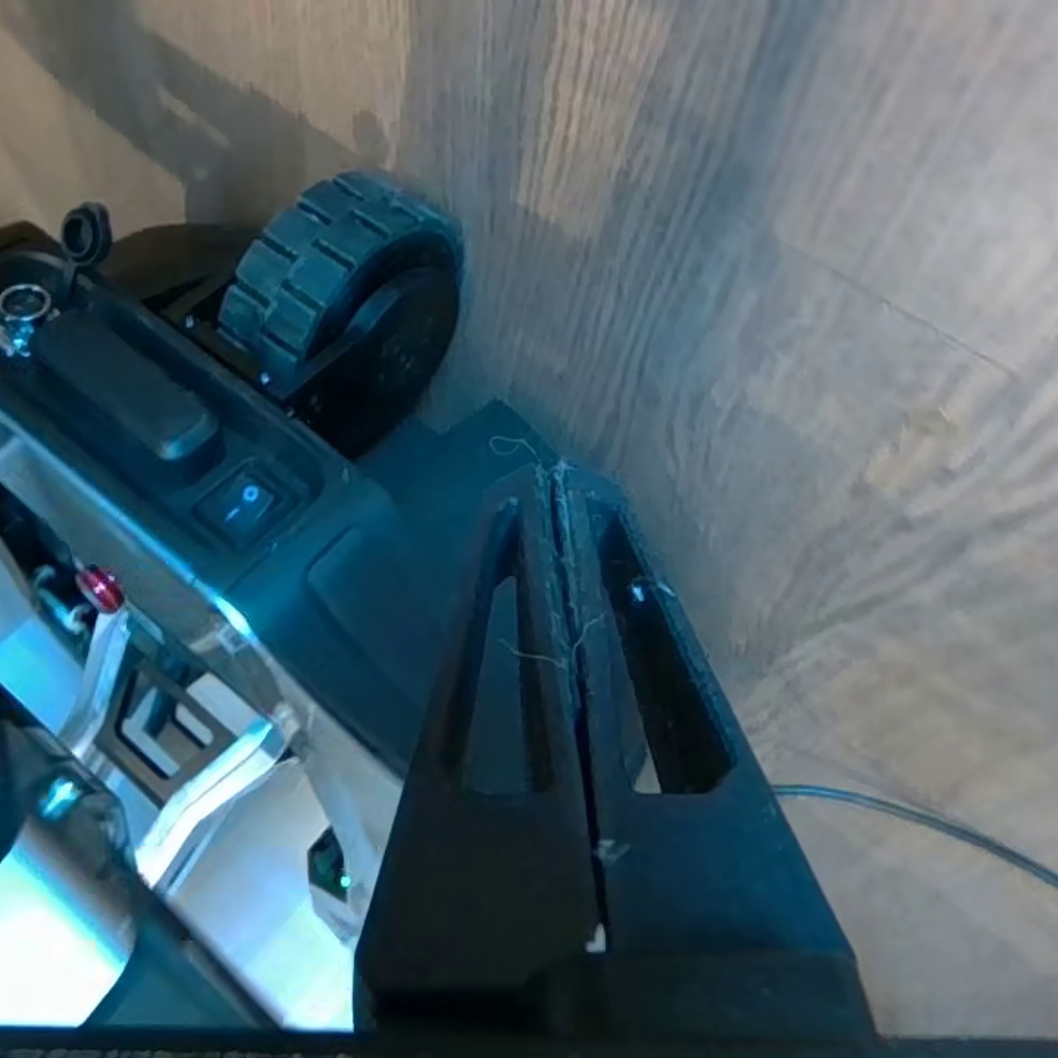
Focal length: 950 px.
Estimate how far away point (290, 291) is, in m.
0.436
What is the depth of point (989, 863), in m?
0.541
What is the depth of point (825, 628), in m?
0.508
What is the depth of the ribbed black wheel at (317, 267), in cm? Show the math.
True size ≈ 11.5 cm
Edge pixels: (219, 322), (427, 206)
Apparent size = √((427 - 219)² + (322 - 206)²) = 238 px
Depth = focal length × true size / apparent size = 950 × 11.5 / 238 = 45.9 cm
